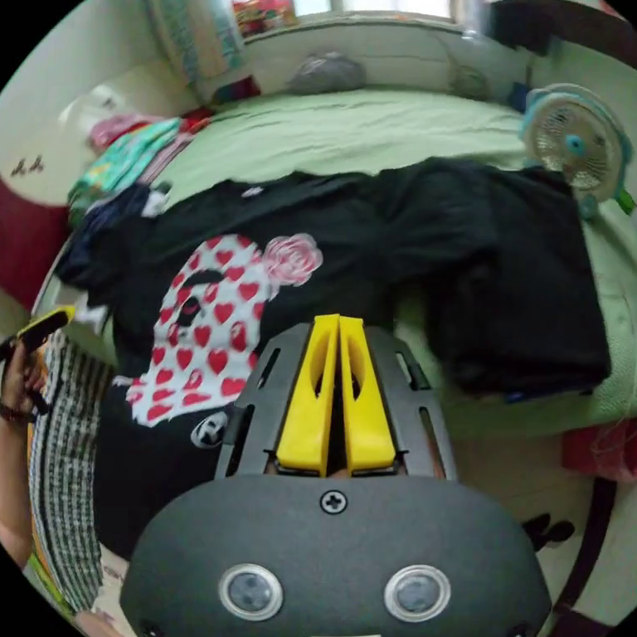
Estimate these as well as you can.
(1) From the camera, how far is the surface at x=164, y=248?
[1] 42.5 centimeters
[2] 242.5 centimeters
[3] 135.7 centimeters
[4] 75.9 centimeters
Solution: 1
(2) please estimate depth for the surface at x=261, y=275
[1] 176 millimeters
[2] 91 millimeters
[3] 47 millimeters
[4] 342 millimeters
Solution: 4
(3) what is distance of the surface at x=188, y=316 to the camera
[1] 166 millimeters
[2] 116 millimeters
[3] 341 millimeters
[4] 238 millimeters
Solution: 3
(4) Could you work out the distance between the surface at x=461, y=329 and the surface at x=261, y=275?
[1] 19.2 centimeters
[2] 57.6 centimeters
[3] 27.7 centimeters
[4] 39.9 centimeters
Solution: 3
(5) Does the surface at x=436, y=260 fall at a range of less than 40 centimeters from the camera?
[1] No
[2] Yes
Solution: 2
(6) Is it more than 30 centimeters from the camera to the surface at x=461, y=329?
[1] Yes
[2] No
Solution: 2
